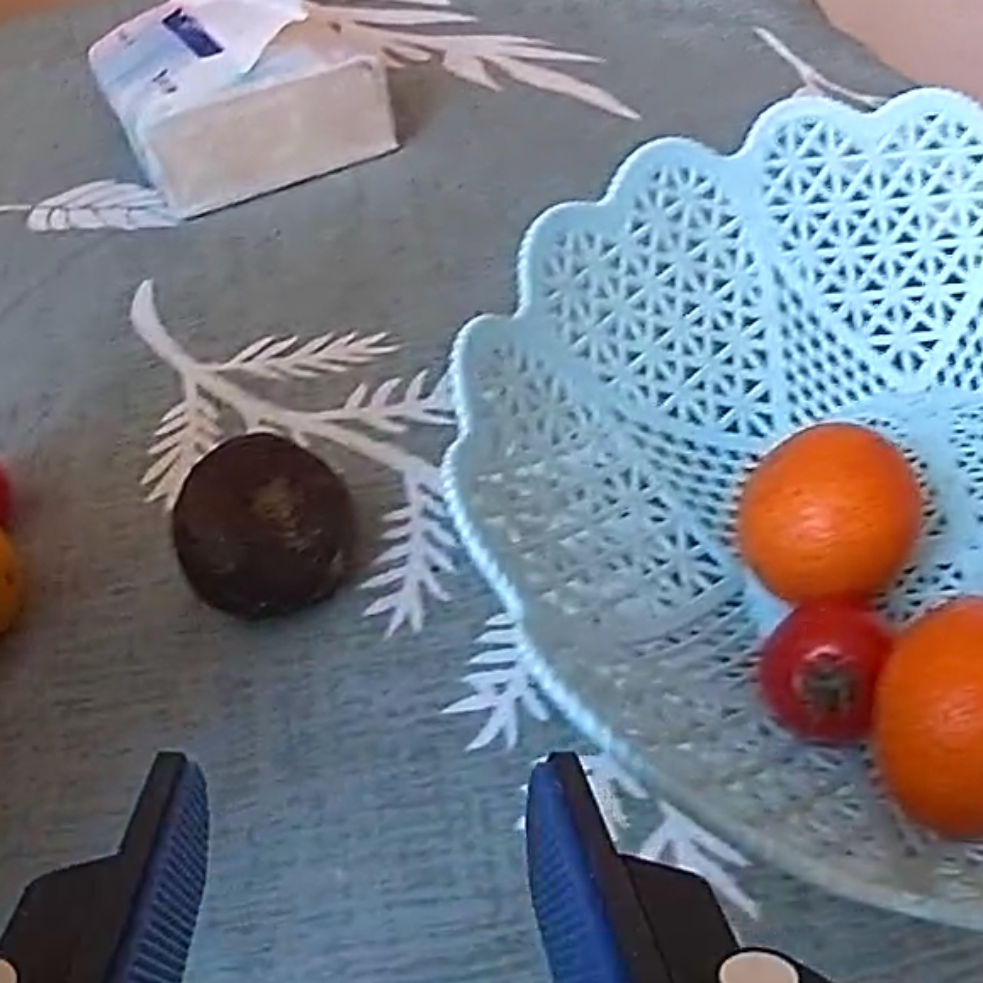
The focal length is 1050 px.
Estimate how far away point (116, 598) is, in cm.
24.3
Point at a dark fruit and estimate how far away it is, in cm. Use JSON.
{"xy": [260, 525], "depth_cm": 22.2}
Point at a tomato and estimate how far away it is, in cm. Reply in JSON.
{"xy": [815, 671], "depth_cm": 17.0}
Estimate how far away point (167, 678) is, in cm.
22.4
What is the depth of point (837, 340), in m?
0.243
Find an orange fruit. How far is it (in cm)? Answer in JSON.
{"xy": [977, 686], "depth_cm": 14.0}
